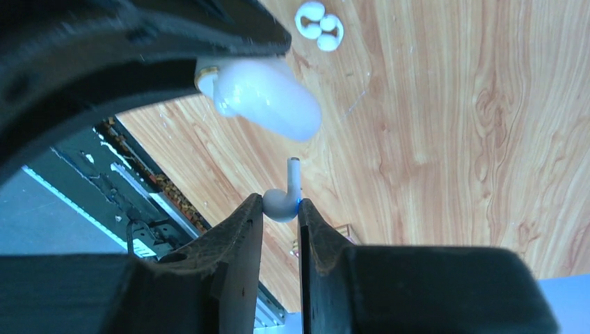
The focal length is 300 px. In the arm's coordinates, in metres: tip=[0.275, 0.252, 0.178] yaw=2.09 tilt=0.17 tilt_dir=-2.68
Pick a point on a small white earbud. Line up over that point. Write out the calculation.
Small white earbud: at (328, 42)
Where the gripper would land: (284, 69)
Gap right in the image ≈ 0.037 m
Gap up in the image ≈ 0.028 m
Image right, in the arm's axes = (cos(yaw), sin(yaw)) = (cos(2.09), sin(2.09)) = (-0.496, 0.868)
Image up, in the arm's axes = (-sin(yaw), cos(yaw)) = (-0.868, -0.496)
Move = gap right × image right + gap up × image up = 0.037 × (-0.496, 0.868) + 0.028 × (-0.868, -0.496) = (-0.043, 0.018) m
Target = tip + move = (0.275, 0.252) + (-0.043, 0.018) = (0.232, 0.270) m
Length of the move = √((-0.043)² + 0.018²) = 0.047 m
Already lined up (within 0.02 m)? 0.047 ≥ 0.02, so no
